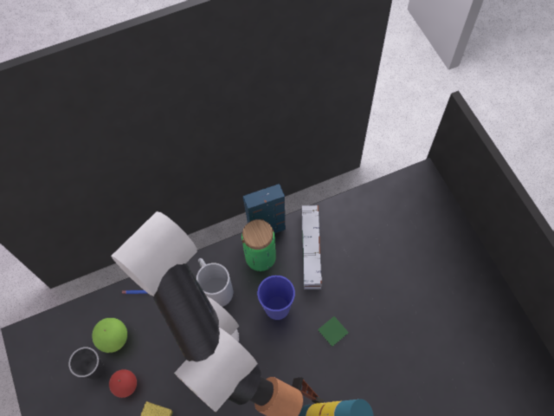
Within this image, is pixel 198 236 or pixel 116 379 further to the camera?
pixel 198 236

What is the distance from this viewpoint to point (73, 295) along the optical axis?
85.64 inches

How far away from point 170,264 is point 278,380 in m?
0.296

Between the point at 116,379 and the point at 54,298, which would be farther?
the point at 54,298

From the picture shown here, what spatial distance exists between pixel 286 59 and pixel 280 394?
0.871 meters

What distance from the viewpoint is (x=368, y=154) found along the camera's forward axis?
238.8 centimetres

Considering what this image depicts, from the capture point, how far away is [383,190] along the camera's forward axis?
5.390 ft

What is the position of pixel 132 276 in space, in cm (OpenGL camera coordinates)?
(-24.2, -11.4, -105.6)

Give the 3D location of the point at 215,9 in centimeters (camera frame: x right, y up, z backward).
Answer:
(-13.2, 43.0, -136.6)

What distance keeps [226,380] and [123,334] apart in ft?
1.575

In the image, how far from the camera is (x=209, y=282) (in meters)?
1.542

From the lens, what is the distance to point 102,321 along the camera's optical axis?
1.443m

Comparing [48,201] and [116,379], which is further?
[48,201]

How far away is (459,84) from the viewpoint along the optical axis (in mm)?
2516

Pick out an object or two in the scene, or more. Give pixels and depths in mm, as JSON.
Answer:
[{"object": "tile", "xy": [332, 331], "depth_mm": 1482}, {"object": "box", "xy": [311, 247], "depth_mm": 1536}]

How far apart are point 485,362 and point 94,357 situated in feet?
2.933

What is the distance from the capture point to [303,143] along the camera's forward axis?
80.01 inches

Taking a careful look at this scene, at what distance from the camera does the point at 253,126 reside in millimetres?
1828
